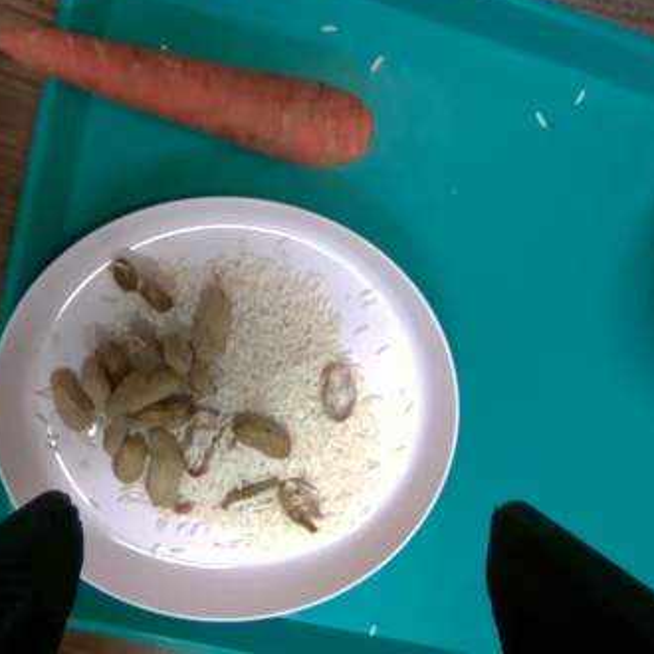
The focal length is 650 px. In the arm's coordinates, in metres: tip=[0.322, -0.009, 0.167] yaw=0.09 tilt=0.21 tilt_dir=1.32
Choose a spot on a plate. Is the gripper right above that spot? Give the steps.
Plate: pixel (163, 563)
Spot straight below the gripper: (255, 277)
Offset right in the image ≈ -0.042 m
Offset up in the image ≈ -0.133 m
Image right, in the arm's axes = (cos(yaw), sin(yaw)) = (cos(0.09), sin(0.09)) = (0.996, 0.090)
Image up, in the arm's axes = (-sin(yaw), cos(yaw)) = (-0.090, 0.996)
Move = offset right · image right + offset up · image up = -0.042 · (0.996, 0.090) + (-0.133) · (-0.090, 0.996) = (-0.030, -0.136) m
Goal = tip + move = (0.322, -0.009) + (-0.030, -0.136) = (0.292, -0.145) m
Length of the move = √((-0.030)² + (-0.136)²) = 0.139 m
Lined up (within 0.02 m)? 0.139 ≥ 0.02, so no
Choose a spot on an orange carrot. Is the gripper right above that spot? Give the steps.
Orange carrot: pixel (282, 115)
Spot straight below the gripper: (255, 277)
Offset right in the image ≈ 0.008 m
Offset up in the image ≈ 0.060 m
Image right, in the arm's axes = (cos(yaw), sin(yaw)) = (cos(0.09), sin(0.09)) = (0.996, 0.090)
Image up, in the arm's axes = (-sin(yaw), cos(yaw)) = (-0.090, 0.996)
Move = offset right · image right + offset up · image up = 0.008 · (0.996, 0.090) + 0.060 · (-0.090, 0.996) = (0.003, 0.060) m
Goal = tip + move = (0.322, -0.009) + (0.003, 0.060) = (0.325, 0.051) m
Length of the move = √(0.003² + 0.060²) = 0.060 m
Lined up (within 0.02 m)? 0.060 ≥ 0.02, so no
